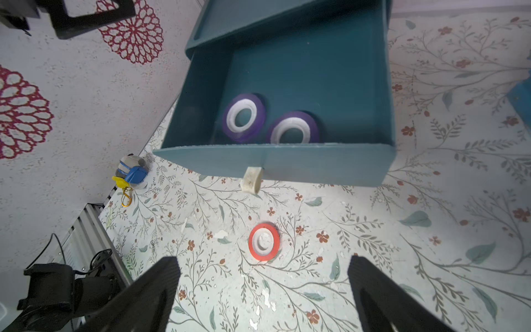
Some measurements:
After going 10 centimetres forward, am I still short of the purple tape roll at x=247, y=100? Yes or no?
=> Yes.
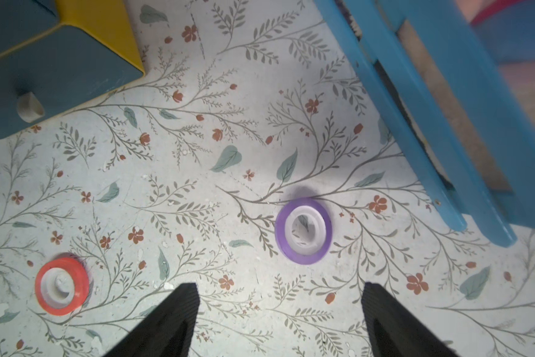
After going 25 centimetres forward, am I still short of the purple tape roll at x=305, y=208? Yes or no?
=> No.
